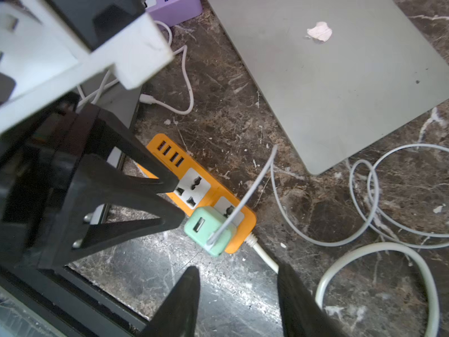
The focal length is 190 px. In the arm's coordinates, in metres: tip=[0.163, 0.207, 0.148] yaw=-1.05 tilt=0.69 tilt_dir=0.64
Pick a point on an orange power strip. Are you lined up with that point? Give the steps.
Orange power strip: pixel (247, 230)
Going straight down, the gripper lands at: (250, 241)
Gap right in the image ≈ -0.003 m
Gap up in the image ≈ 0.011 m
Image right, in the arm's axes = (cos(yaw), sin(yaw)) = (cos(-1.05), sin(-1.05)) = (0.498, -0.867)
Image up, in the arm's axes = (-sin(yaw), cos(yaw)) = (0.867, 0.498)
Move = gap right × image right + gap up × image up = -0.003 × (0.498, -0.867) + 0.011 × (0.867, 0.498) = (0.008, 0.008) m
Goal = tip + move = (0.163, 0.207) + (0.008, 0.008) = (0.171, 0.215) m
Distance to move = √(0.008² + 0.008²) = 0.011 m
Lined up (within 0.02 m)? 0.011 < 0.02, so yes
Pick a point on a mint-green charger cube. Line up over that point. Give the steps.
Mint-green charger cube: pixel (209, 230)
Going straight down, the gripper lands at: (250, 241)
Gap right in the image ≈ -0.034 m
Gap up in the image ≈ 0.014 m
Image right, in the arm's axes = (cos(yaw), sin(yaw)) = (cos(-1.05), sin(-1.05)) = (0.498, -0.867)
Image up, in the arm's axes = (-sin(yaw), cos(yaw)) = (0.867, 0.498)
Move = gap right × image right + gap up × image up = -0.034 × (0.498, -0.867) + 0.014 × (0.867, 0.498) = (-0.005, 0.036) m
Goal = tip + move = (0.163, 0.207) + (-0.005, 0.036) = (0.158, 0.243) m
Distance to move = √((-0.005)² + 0.036²) = 0.036 m
Lined up already (within 0.02 m)? 0.036 ≥ 0.02, so no
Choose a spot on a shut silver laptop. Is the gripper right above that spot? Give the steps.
Shut silver laptop: pixel (334, 82)
Going straight down, the gripper lands at: (250, 241)
Gap right in the image ≈ 0.108 m
Gap up in the image ≈ 0.181 m
Image right, in the arm's axes = (cos(yaw), sin(yaw)) = (cos(-1.05), sin(-1.05)) = (0.498, -0.867)
Image up, in the arm's axes = (-sin(yaw), cos(yaw)) = (0.867, 0.498)
Move = gap right × image right + gap up × image up = 0.108 × (0.498, -0.867) + 0.181 × (0.867, 0.498) = (0.211, -0.003) m
Goal = tip + move = (0.163, 0.207) + (0.211, -0.003) = (0.374, 0.204) m
Distance to move = √(0.211² + (-0.003)²) = 0.211 m
Lined up (within 0.02 m)? 0.211 ≥ 0.02, so no
